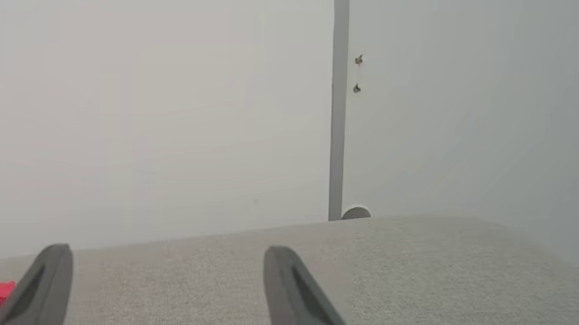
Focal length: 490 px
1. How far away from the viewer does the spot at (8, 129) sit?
Roughly 53.8 cm
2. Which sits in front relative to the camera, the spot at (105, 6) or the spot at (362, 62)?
The spot at (105, 6)
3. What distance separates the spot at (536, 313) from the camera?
Roughly 39.0 cm
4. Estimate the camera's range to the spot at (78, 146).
Roughly 57.1 cm
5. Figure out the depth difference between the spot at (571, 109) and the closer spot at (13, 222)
Roughly 23.0 cm
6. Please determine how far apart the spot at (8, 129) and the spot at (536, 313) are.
Roughly 54.7 cm
